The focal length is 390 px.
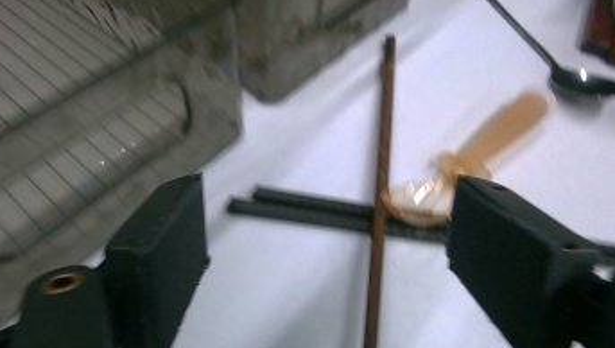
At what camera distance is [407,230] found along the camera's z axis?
178mm

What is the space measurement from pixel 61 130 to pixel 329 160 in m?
0.12

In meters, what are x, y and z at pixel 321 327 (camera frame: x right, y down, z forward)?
(0.006, 0.060, 0.153)

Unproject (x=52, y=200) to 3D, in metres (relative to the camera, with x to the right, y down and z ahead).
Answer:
(-0.116, 0.012, 0.171)

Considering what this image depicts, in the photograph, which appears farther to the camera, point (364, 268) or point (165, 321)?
point (364, 268)

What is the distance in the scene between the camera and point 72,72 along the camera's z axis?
0.22 m

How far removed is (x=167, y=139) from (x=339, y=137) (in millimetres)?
92

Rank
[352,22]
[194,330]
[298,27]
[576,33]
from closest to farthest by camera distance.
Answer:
[194,330], [298,27], [352,22], [576,33]

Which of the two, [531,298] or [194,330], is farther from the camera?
[194,330]

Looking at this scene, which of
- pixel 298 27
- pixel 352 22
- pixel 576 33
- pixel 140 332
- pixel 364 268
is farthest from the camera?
pixel 576 33

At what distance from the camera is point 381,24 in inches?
10.54

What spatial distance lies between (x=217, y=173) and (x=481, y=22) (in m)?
0.22

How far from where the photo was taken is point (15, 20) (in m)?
0.24

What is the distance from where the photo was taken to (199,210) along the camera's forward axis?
0.09 metres

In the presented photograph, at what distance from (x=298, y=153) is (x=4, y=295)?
0.13m

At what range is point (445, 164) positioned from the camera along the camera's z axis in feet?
0.64

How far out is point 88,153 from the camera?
0.615 ft

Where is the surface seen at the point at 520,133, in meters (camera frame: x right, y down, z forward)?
(0.115, -0.022, 0.213)

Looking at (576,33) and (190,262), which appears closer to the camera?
(190,262)

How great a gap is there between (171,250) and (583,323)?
0.07 metres

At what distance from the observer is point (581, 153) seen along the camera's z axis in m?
0.22

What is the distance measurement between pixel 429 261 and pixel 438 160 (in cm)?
5.4

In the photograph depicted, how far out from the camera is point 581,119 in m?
0.23
